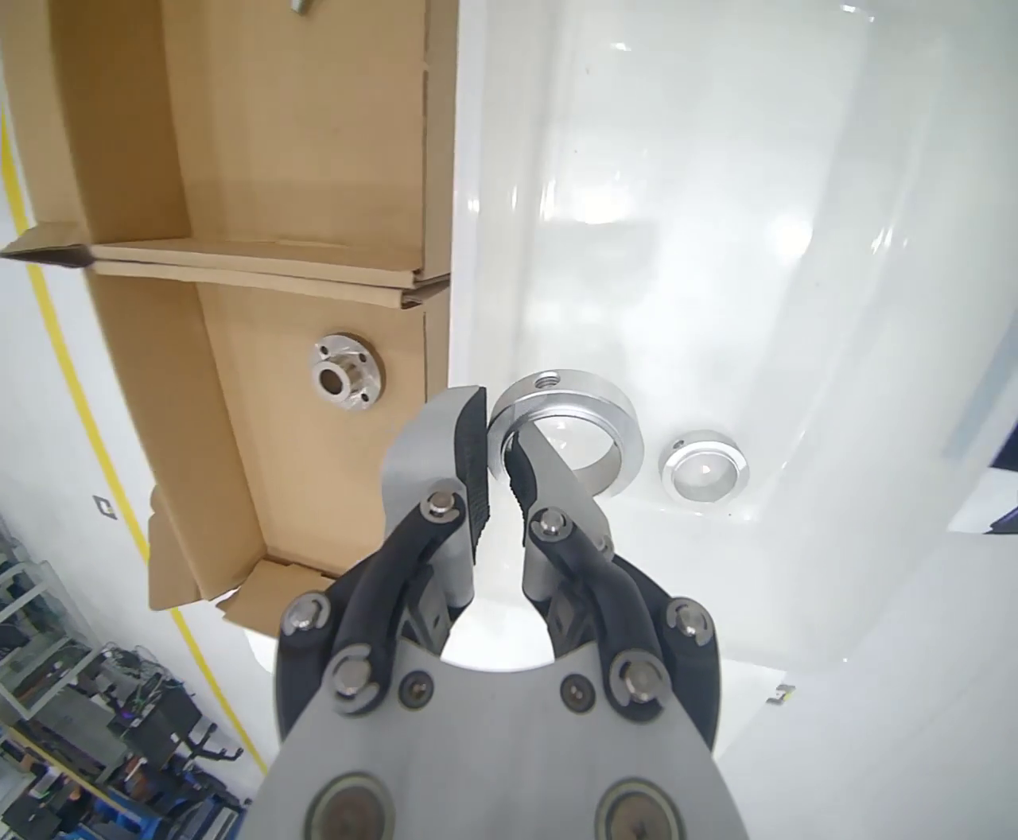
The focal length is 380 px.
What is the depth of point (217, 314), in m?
0.278
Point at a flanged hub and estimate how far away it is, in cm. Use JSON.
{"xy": [347, 374], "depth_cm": 24.8}
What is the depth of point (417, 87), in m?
0.187
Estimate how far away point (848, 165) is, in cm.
16.0
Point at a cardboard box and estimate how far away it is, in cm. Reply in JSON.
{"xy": [231, 415], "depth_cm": 32.3}
